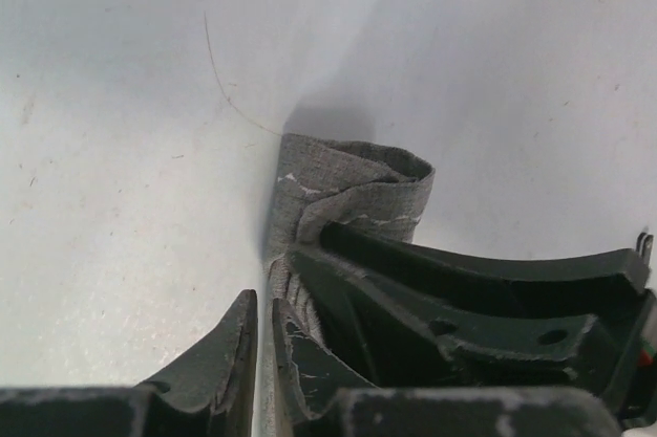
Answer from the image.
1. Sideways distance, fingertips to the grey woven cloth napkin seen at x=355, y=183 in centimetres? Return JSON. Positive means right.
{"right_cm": 4.2}
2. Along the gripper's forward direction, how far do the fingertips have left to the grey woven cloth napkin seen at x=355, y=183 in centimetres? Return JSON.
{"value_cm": 7.2}
